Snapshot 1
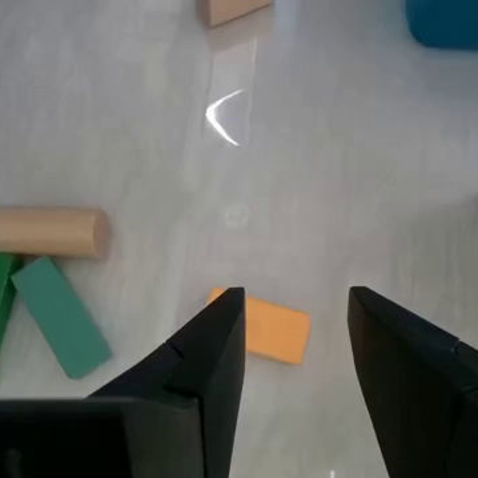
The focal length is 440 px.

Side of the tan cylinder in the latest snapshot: left.
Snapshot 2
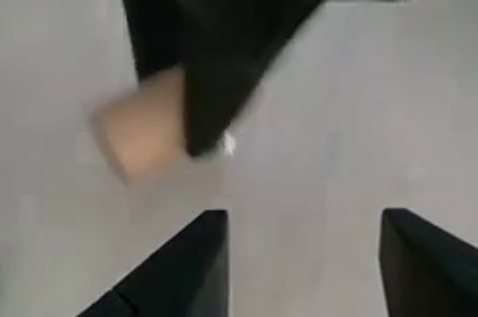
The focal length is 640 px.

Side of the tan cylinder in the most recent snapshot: left.
